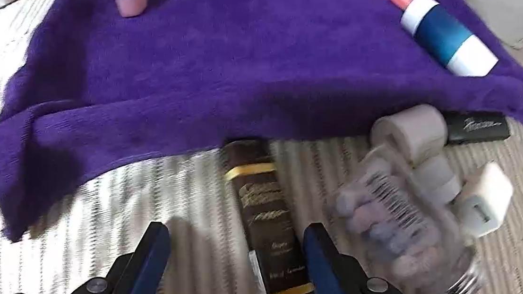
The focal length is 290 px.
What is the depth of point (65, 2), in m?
0.161
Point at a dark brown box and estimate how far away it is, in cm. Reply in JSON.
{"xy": [270, 229], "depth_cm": 11.3}
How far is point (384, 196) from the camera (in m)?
0.100
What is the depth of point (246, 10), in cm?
18.7
